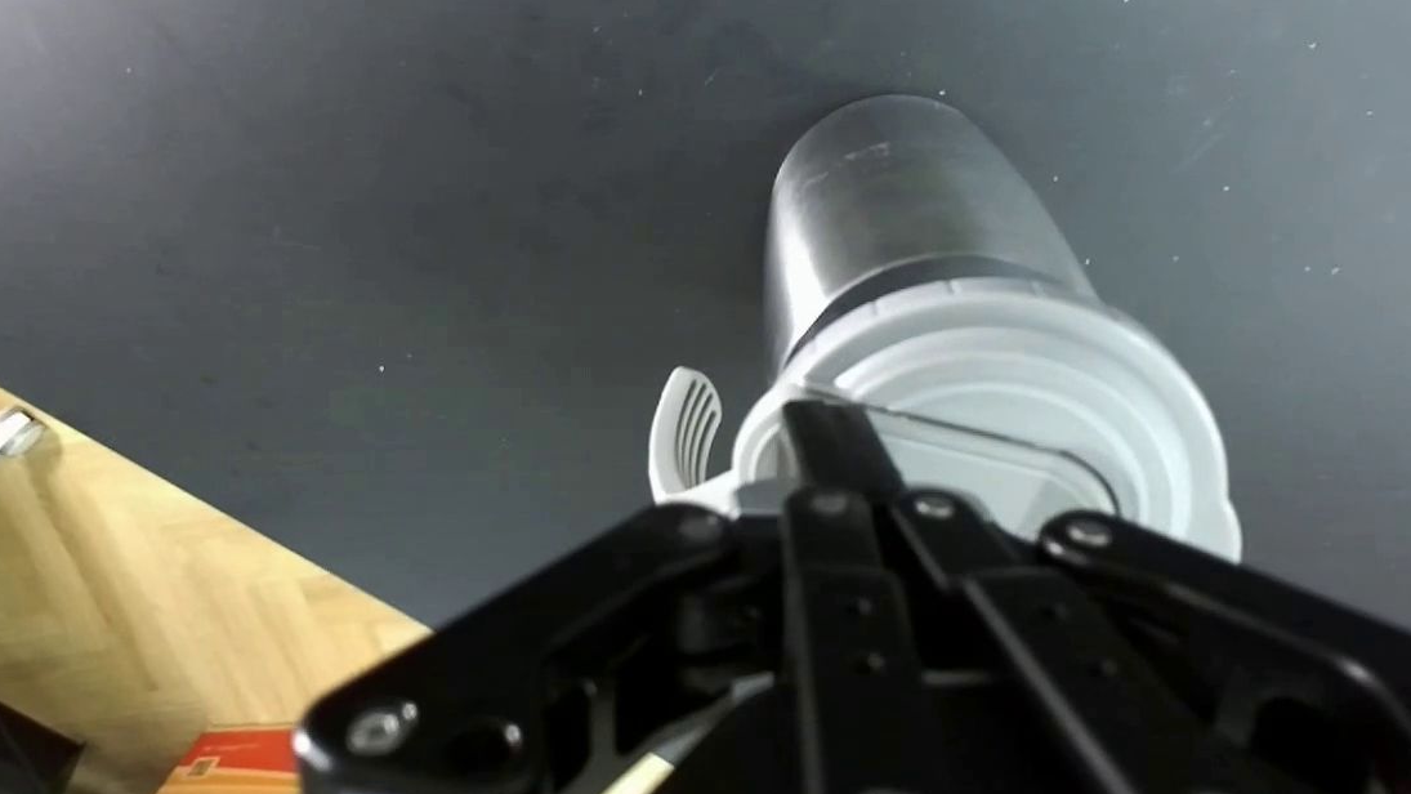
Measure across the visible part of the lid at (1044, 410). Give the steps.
Actual size ≈ 7.8 cm
Opposite edges: (789, 362), (1222, 445)
Size in pixels = sqrt((1222 - 789)^2 + (445 - 362)^2) = 441 px
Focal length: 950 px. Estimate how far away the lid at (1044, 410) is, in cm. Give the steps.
Depth = focal length * actual size / size in pixels = 950 * 7.8 / 441 = 16.8 cm
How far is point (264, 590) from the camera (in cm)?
150.4
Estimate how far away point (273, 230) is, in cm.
44.1
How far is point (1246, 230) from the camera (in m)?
0.388
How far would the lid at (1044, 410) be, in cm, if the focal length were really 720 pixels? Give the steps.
Depth = focal length * actual size / size in pixels = 720 * 7.8 / 441 = 12.7 cm
